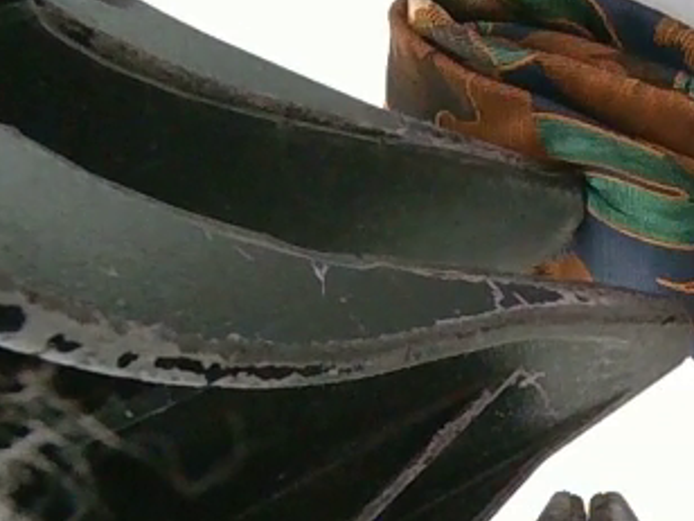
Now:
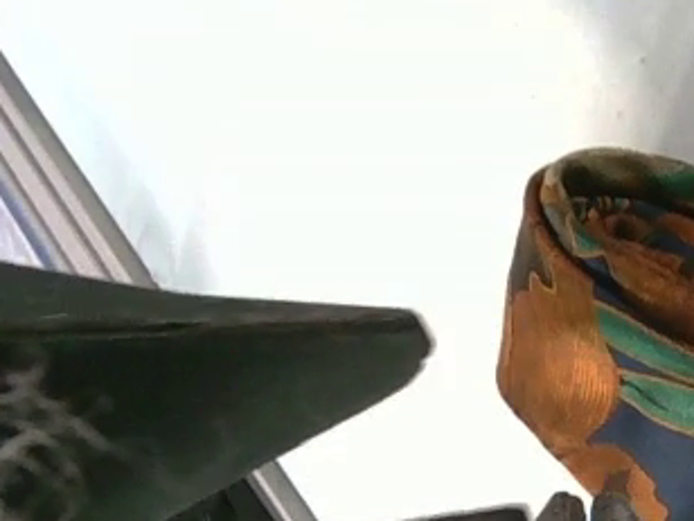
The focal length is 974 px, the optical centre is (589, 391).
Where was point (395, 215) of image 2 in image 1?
hidden
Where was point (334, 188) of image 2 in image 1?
hidden
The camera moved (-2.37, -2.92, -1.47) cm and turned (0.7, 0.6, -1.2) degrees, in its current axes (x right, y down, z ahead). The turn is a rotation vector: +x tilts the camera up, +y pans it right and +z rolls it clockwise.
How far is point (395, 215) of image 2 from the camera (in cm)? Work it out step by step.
In image 1: hidden, so can't triangulate
Estimated depth ≈ 27.3 cm
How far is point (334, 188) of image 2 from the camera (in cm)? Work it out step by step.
In image 1: hidden, so can't triangulate
Estimated depth ≈ 29.0 cm
